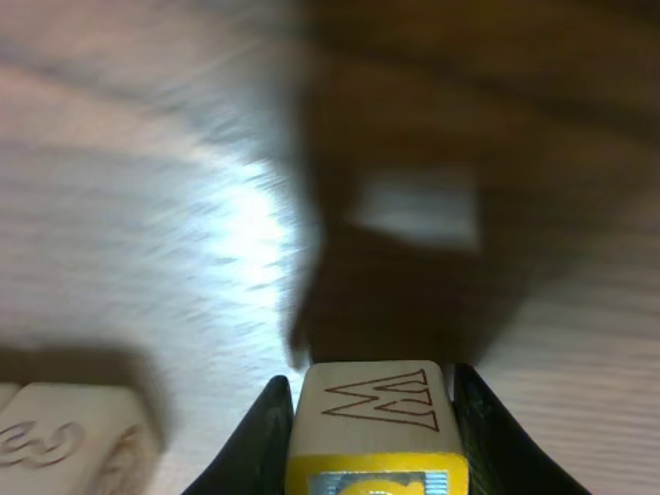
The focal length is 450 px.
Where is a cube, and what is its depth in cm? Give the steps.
Location: (373, 439)
Opposite edges: (293, 427), (457, 427)
Size in the image = 457 − 293 = 164 px
Real size ≈ 2.8 cm
Distance = focal length × real size ÷ size in the image = 450 × 2.8 ÷ 164 = 7.7 cm
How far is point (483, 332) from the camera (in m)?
0.093
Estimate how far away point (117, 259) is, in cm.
9.0
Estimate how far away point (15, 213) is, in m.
0.086
